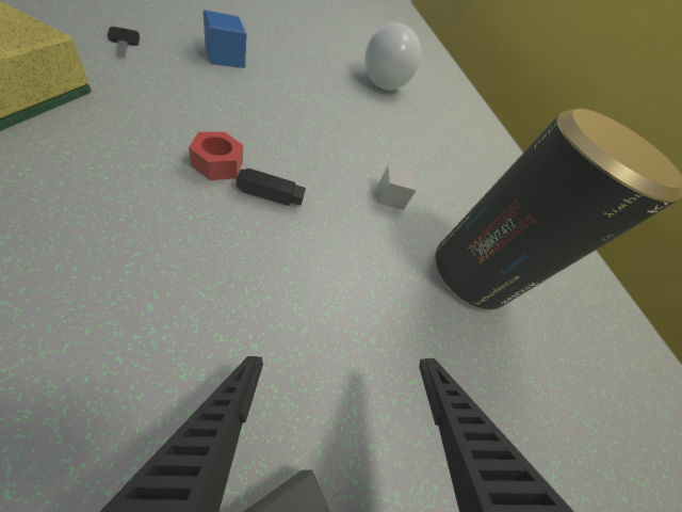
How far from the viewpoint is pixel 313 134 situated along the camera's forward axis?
28.5cm

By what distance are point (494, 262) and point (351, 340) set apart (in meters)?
0.100

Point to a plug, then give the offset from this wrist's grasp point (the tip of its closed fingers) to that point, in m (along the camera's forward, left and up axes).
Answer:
(270, 187), offset (0.080, 0.050, 0.094)

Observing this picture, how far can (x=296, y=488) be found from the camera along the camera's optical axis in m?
0.113

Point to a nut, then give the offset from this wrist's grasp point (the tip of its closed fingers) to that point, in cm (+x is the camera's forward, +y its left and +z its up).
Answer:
(218, 147), offset (9.5, 9.2, 12.7)

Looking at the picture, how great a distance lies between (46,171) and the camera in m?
0.183

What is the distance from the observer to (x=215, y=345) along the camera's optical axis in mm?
156

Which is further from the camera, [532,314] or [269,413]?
[532,314]

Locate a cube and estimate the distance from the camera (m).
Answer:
[396,187], 0.241 m

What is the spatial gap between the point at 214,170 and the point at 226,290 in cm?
9.1

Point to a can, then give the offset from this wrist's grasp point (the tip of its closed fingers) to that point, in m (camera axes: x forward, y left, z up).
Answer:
[555,208], offset (0.017, -0.106, 0.069)

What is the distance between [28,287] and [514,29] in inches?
31.28

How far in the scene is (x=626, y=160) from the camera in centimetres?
13.2

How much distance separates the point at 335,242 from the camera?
218mm

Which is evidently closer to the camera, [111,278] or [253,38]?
[111,278]

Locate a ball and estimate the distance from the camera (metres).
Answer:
(392, 57), 0.334 metres

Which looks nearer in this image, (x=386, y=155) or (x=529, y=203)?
(x=529, y=203)

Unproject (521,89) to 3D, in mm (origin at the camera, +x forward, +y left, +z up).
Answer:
(563, -338, 312)

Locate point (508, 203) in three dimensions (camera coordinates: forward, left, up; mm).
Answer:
(168, -94, 29)

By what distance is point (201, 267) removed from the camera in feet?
0.582

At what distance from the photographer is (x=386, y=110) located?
1.164 feet

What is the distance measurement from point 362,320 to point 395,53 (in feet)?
0.995

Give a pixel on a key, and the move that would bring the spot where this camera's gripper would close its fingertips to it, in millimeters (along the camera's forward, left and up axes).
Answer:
(123, 40), offset (143, 199, 243)
